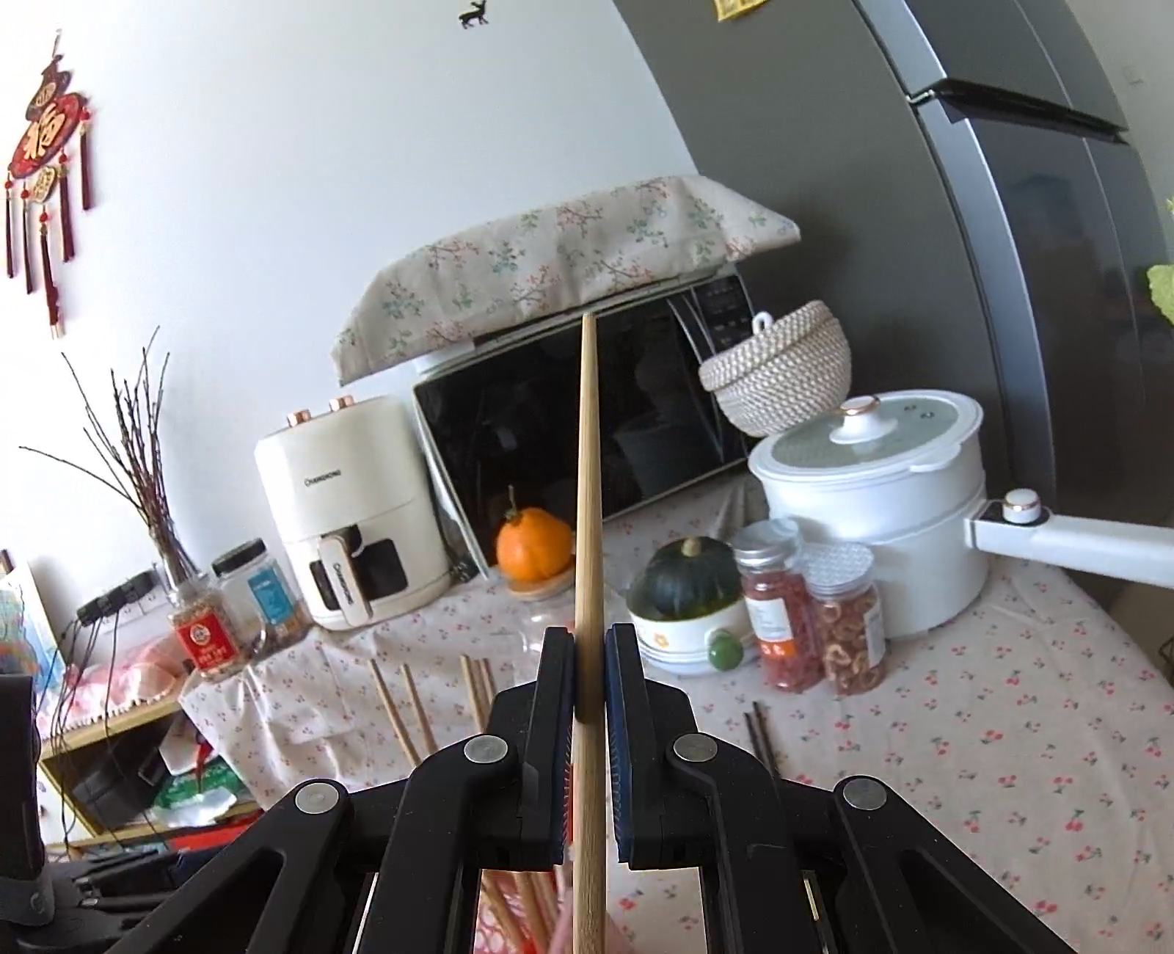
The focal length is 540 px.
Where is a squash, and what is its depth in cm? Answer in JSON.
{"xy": [536, 541], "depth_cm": 53.8}
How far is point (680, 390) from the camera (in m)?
0.69
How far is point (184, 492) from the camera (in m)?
0.81
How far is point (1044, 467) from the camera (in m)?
0.49
